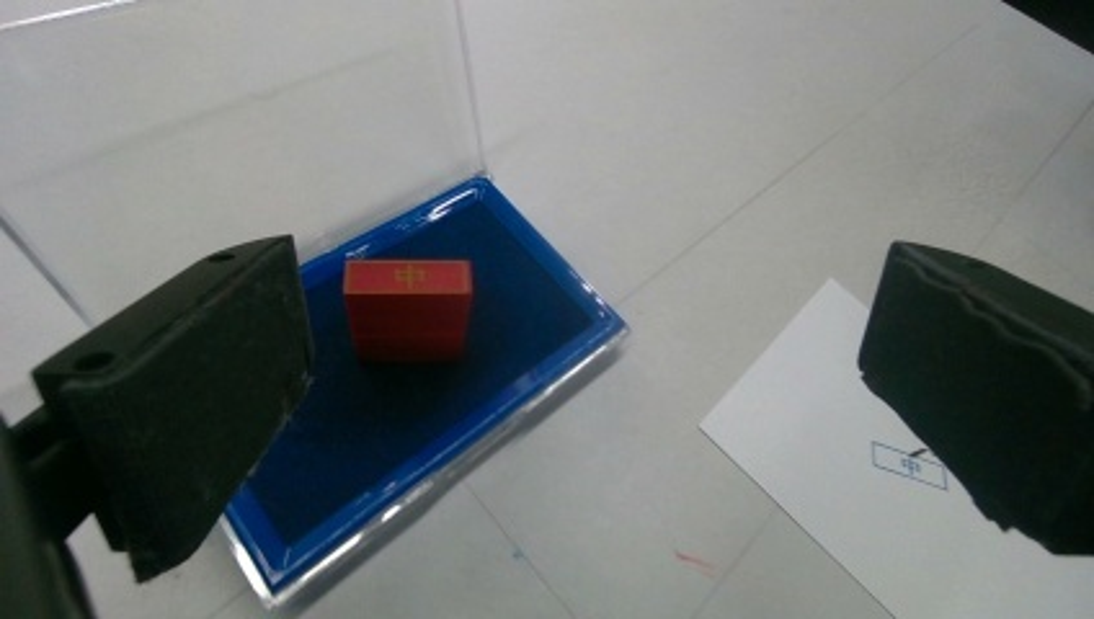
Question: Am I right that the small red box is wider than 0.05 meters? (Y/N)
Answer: N

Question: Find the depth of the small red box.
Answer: approx. 0.149 meters

